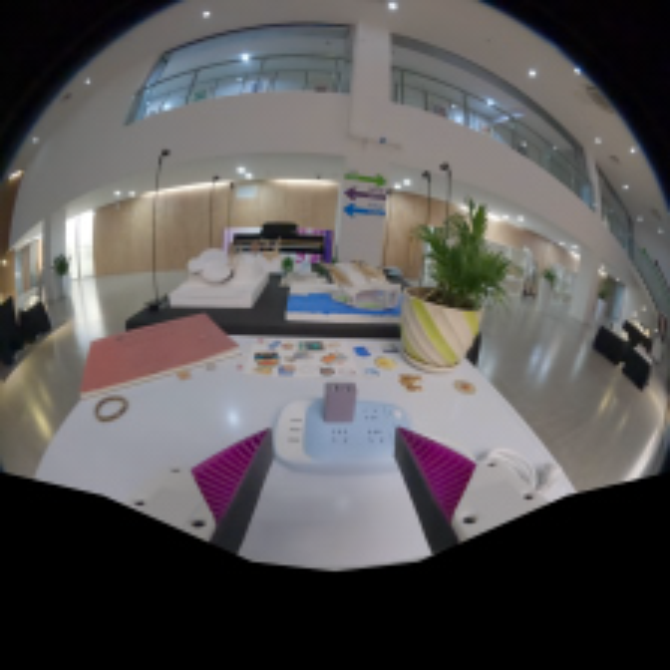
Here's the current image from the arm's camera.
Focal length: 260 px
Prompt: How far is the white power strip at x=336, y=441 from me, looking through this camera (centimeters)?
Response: 29.2 centimeters

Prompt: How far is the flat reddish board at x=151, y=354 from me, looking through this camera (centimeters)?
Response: 46.3 centimeters

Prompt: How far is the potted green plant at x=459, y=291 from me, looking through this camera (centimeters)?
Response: 46.9 centimeters

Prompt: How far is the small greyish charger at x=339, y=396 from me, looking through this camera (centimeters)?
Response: 31.0 centimeters

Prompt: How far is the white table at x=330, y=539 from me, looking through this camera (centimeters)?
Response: 19.5 centimeters

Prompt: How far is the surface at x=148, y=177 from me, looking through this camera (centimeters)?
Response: 302.2 centimeters

